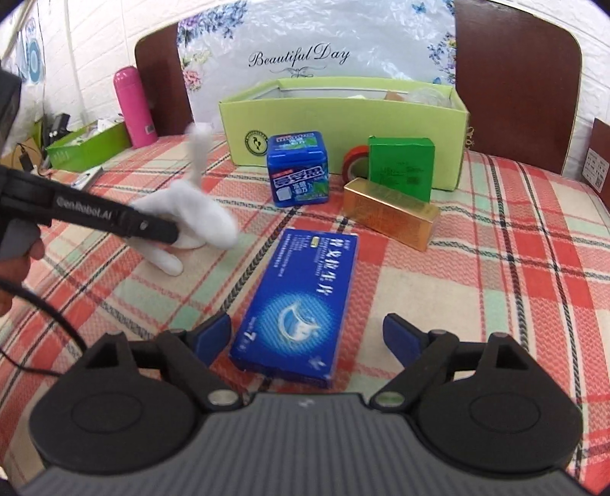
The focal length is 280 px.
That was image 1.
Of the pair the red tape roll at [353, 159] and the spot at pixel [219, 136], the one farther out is the spot at pixel [219, 136].
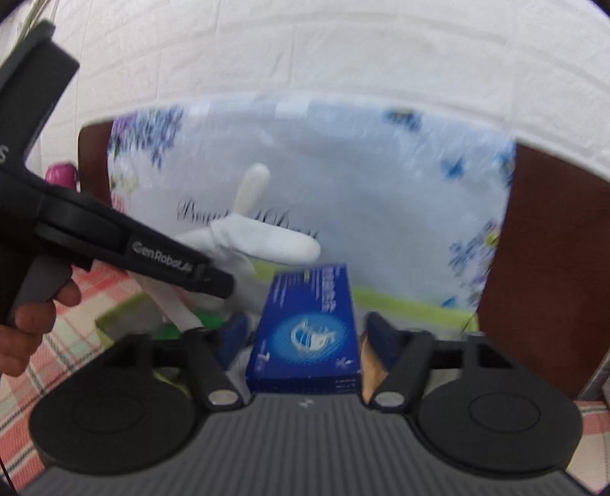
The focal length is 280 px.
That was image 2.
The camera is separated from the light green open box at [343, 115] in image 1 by 25.6 centimeters.
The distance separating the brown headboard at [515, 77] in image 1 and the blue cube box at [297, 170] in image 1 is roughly 34.6 centimeters.
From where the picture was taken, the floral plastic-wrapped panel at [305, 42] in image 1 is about 34.9 centimeters away.
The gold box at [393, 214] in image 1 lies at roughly 21.4 centimeters from the camera.
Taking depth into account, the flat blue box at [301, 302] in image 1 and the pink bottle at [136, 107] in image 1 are 58.9 centimeters apart.
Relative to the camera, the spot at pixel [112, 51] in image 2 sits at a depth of 30.0 centimeters.
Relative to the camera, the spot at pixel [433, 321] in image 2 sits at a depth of 22.4 centimeters.
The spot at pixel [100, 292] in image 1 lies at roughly 20.3 centimeters from the camera.
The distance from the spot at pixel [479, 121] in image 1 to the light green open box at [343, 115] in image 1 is 23.4 centimeters.
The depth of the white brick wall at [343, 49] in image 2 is 20.6 centimeters.
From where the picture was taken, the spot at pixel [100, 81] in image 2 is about 33.1 centimeters away.
